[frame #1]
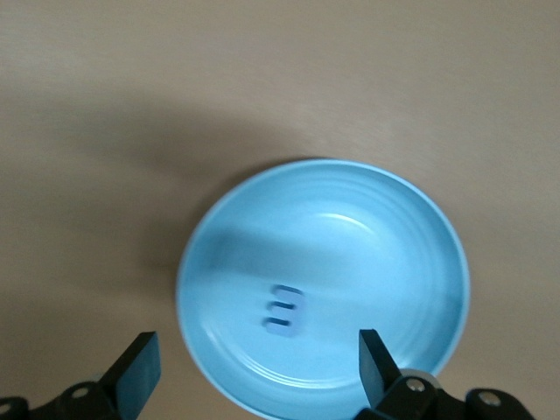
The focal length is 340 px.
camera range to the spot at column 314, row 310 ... 248 millimeters.
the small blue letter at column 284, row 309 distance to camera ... 244 millimeters.
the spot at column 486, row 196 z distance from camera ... 240 millimeters.
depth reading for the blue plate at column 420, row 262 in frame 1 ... 239 millimeters.
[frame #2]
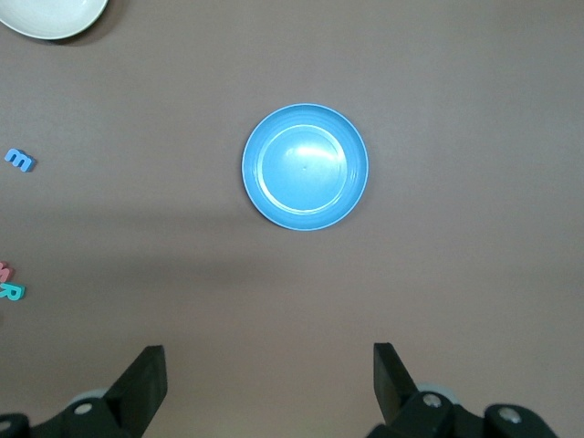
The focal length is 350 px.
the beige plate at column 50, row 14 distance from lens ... 523 millimeters.
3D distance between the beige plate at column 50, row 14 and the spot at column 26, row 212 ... 306 millimeters.
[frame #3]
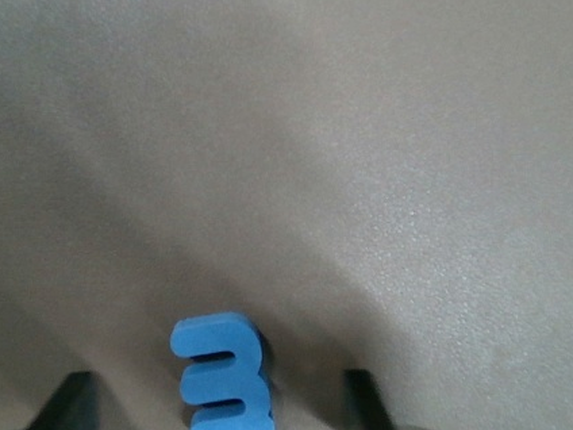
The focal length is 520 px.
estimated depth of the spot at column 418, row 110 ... 144 millimeters.
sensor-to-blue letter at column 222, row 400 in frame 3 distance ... 149 millimeters.
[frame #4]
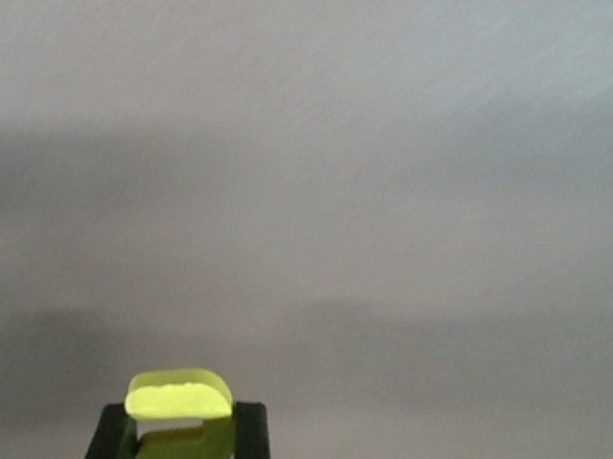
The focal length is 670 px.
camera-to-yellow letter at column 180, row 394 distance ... 152 millimeters.
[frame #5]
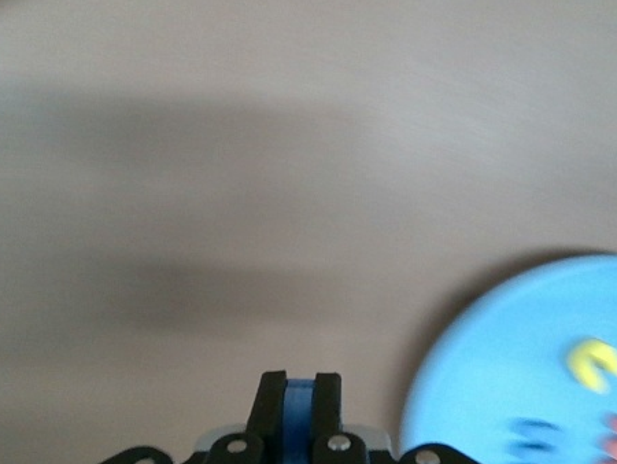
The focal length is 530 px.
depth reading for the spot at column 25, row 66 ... 258 millimeters.
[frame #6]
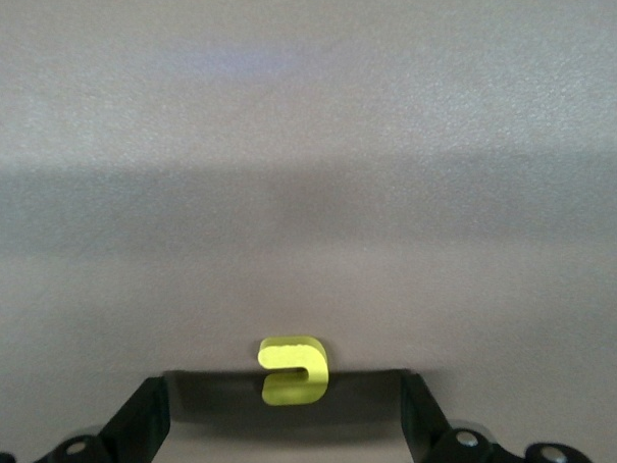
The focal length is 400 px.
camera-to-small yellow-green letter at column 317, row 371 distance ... 136 millimeters.
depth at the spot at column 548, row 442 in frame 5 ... 287 millimeters.
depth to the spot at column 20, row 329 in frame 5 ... 283 millimeters.
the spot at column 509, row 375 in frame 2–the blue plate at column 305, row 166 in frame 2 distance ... 528 millimeters.
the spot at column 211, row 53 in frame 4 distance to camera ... 220 millimeters.
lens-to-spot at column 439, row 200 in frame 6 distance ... 134 millimeters.
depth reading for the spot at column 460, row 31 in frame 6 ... 125 millimeters.
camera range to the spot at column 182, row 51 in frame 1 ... 217 millimeters.
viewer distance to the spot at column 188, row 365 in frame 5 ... 288 millimeters.
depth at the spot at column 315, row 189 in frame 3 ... 145 millimeters.
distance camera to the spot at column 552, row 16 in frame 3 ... 144 millimeters.
